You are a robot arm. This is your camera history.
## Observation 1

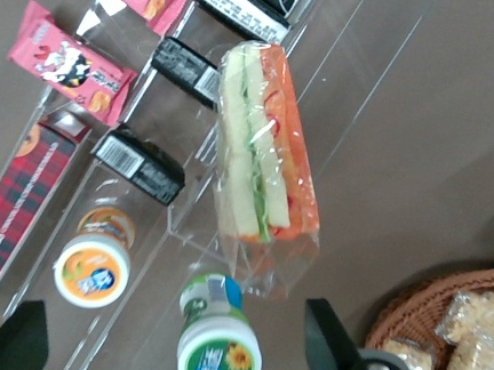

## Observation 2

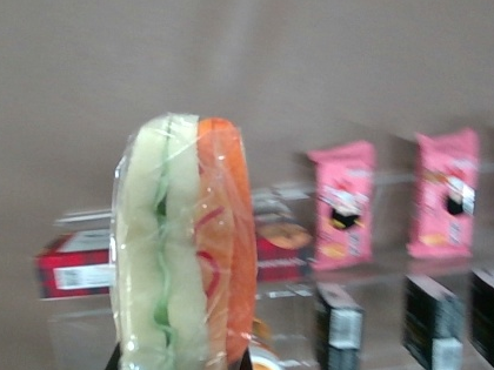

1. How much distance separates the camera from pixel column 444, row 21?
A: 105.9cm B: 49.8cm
B
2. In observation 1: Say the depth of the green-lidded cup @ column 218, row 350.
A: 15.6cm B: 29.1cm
B
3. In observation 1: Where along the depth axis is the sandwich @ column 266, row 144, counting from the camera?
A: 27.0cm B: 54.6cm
A
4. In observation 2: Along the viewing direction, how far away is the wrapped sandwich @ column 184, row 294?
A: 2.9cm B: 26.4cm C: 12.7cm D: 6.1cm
C
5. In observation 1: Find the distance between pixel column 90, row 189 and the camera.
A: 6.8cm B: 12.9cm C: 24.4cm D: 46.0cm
D
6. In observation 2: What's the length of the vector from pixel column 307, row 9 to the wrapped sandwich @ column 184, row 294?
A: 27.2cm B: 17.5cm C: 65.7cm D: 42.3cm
D
